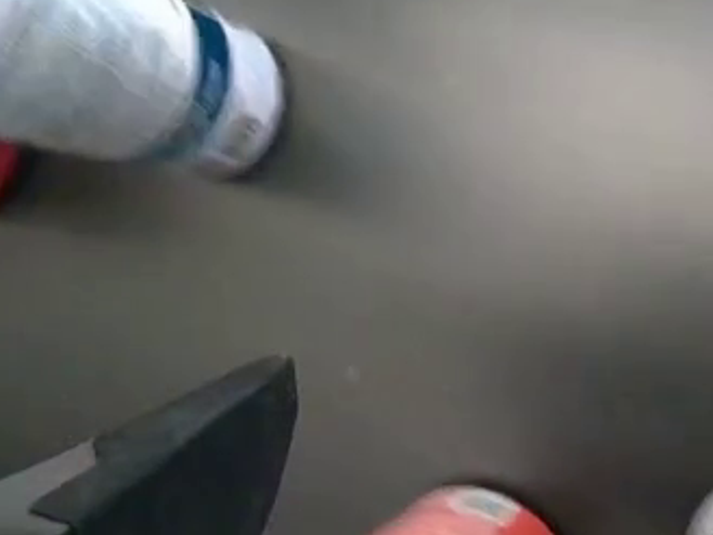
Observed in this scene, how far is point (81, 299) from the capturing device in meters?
0.297

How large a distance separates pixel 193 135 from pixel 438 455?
0.128 m

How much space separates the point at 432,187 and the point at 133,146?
0.298 feet

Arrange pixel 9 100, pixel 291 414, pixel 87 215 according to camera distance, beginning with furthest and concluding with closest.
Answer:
pixel 87 215 > pixel 9 100 > pixel 291 414

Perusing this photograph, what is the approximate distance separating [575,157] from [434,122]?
0.049 m

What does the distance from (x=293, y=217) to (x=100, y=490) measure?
7.55 inches

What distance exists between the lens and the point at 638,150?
0.672ft

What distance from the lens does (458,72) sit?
0.231 meters

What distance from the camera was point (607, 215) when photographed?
209 mm

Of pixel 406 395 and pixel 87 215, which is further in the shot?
pixel 87 215

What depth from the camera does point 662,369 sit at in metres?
0.201

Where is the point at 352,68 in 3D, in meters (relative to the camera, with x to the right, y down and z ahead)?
(-0.001, -0.069, 0.248)

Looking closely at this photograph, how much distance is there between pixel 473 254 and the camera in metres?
0.228

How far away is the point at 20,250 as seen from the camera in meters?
0.311

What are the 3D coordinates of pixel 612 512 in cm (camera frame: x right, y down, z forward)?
(7.8, 7.5, 20.7)

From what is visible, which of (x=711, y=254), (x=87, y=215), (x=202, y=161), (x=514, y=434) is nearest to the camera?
(x=711, y=254)

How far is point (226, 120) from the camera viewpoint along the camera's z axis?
0.231m

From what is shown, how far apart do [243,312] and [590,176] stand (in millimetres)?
132

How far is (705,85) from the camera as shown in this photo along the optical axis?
0.196m

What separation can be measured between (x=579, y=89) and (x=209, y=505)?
17.6 centimetres

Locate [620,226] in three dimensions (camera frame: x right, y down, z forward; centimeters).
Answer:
(8.1, -1.3, 20.7)
